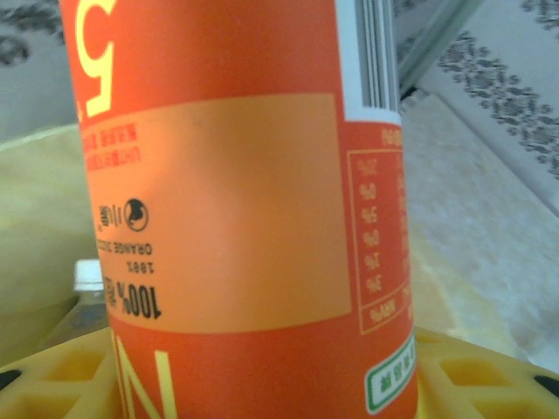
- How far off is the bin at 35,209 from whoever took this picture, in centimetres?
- Around 17.2 centimeters.
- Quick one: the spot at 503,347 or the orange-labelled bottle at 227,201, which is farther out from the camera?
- The spot at 503,347.
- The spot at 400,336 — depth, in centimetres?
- Around 6.2 centimeters.
